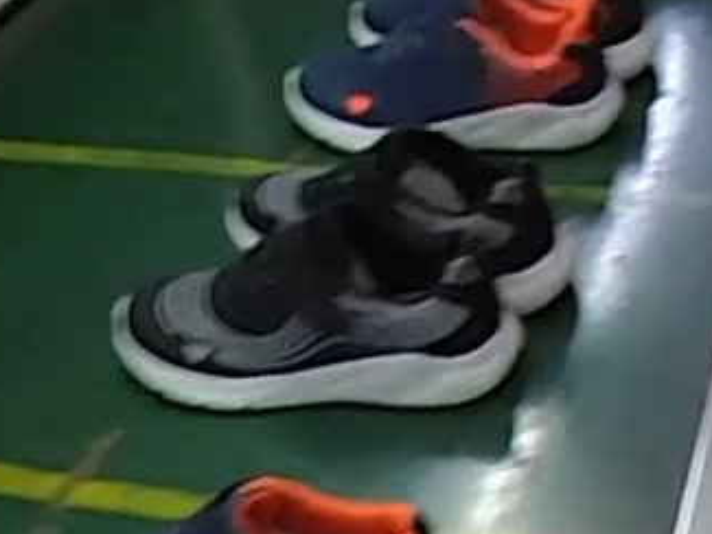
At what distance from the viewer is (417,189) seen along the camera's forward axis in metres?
0.93

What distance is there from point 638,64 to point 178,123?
24.81 inches

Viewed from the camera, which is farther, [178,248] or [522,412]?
[178,248]

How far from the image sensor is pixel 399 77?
113.4cm

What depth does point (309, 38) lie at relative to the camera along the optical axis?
1.43m

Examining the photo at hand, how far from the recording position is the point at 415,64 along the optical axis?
111.5 cm

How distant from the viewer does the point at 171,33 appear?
148.4 cm

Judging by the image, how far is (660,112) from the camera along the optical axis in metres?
1.09

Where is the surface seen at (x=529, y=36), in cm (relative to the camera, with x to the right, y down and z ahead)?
(14.2, -18.8, 110.0)

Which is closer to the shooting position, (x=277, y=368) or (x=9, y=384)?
(x=277, y=368)

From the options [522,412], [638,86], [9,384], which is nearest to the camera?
[522,412]

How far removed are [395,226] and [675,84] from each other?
32.2cm

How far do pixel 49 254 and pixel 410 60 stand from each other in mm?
356

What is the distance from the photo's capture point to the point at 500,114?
107.1 centimetres

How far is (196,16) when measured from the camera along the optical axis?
1451mm

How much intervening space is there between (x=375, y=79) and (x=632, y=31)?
22.6cm

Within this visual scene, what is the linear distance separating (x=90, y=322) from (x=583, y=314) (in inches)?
19.81

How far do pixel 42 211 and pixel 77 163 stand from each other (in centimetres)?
5.0

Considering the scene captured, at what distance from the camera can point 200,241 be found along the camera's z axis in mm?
1155

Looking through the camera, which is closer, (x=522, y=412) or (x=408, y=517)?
(x=408, y=517)

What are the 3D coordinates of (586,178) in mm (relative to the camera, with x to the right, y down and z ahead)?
(185, -72, 1075)

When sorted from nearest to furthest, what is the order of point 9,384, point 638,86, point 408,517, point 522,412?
point 408,517
point 522,412
point 638,86
point 9,384

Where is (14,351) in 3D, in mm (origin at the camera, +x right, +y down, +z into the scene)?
(-299, 77, 1245)
